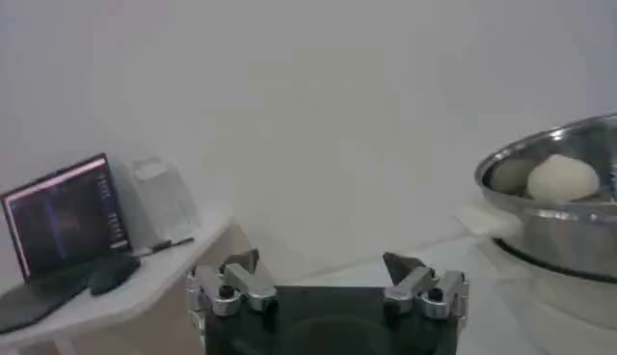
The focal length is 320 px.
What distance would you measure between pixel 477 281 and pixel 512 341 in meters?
0.141

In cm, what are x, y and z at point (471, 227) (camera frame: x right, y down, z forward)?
(17.7, 5.3, 33.8)

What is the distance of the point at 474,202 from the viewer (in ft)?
1.255

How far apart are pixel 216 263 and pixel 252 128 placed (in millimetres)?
371

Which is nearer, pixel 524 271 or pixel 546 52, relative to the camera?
pixel 524 271

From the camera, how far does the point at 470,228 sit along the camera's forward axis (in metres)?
0.337

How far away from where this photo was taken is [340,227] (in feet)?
2.501

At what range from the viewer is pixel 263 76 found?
0.714 m

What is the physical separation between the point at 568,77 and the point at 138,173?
0.911m

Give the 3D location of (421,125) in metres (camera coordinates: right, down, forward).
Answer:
(0.247, -0.111, 0.677)

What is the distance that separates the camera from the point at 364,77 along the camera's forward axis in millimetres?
676

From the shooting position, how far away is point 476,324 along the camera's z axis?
47.0cm

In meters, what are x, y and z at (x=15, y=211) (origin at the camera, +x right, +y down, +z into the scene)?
(-0.801, 0.093, 0.871)

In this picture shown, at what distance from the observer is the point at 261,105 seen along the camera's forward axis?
73.1 cm

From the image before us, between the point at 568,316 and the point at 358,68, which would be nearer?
the point at 568,316

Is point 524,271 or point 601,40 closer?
point 524,271

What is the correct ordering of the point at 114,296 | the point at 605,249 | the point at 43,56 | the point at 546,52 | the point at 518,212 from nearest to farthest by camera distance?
the point at 605,249
the point at 518,212
the point at 114,296
the point at 546,52
the point at 43,56

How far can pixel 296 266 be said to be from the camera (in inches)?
31.70

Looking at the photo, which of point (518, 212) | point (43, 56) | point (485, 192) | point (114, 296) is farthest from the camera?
point (43, 56)

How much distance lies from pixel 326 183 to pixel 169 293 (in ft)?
1.789

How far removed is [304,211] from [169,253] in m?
0.313

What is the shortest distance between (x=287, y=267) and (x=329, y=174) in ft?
0.877

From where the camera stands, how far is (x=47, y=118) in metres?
0.830
